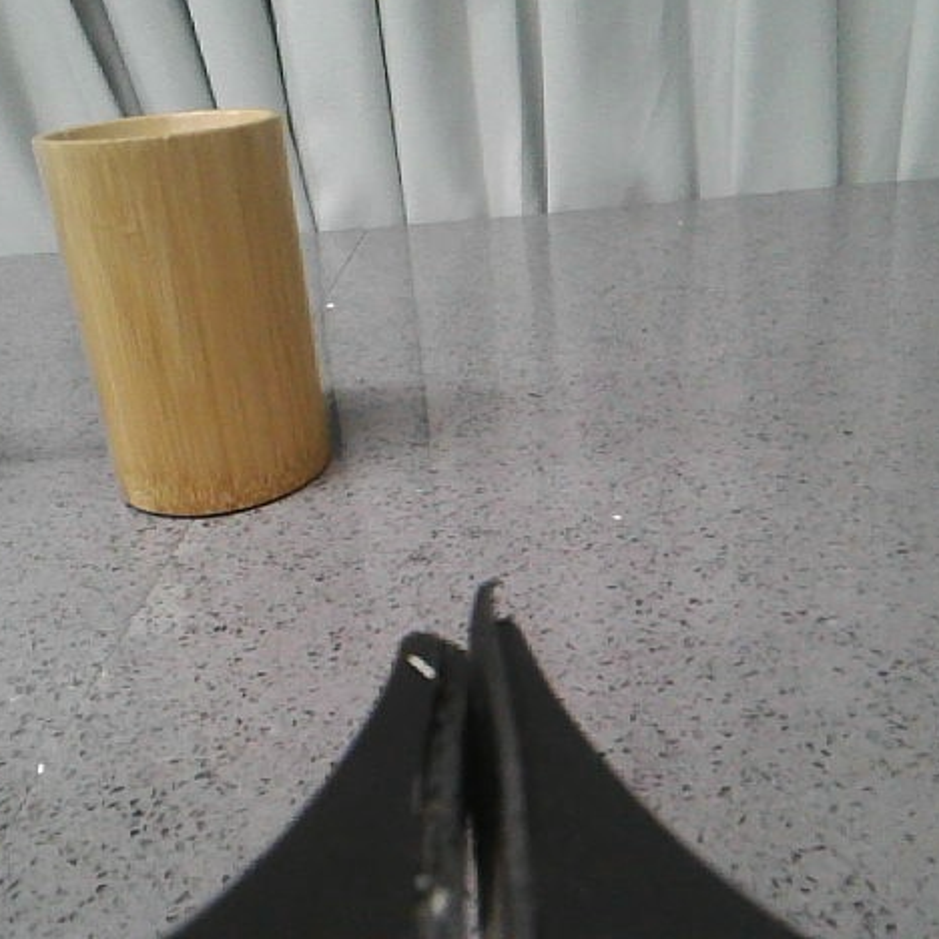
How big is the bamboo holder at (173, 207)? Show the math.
Real span ≈ 15.0 cm
Edge pixels: (155, 116), (215, 513)
Apparent span = √((215 − 155)² + (513 − 116)²) = 402 px
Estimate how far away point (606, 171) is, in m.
0.743
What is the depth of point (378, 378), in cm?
46.9
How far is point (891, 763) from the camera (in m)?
0.218
